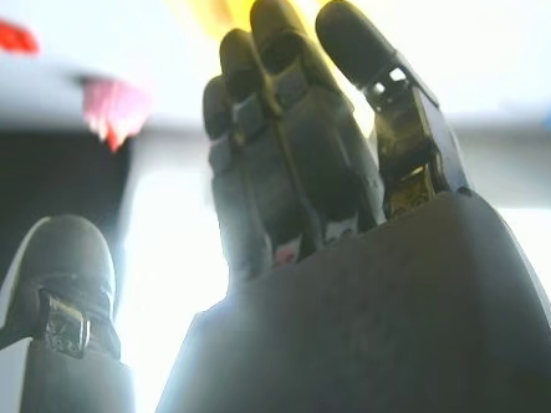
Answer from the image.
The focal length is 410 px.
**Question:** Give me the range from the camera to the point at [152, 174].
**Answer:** 23.5in.

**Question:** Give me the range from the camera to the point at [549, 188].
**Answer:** 19.7in.

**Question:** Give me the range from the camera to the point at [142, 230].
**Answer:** 23.5in.

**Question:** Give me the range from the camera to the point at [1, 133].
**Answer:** 26.0in.

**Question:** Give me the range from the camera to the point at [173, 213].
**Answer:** 22.9in.

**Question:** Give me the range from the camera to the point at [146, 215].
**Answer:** 23.5in.

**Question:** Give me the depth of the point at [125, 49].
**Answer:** 14.9in.

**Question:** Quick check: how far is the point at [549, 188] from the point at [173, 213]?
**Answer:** 19.0in.

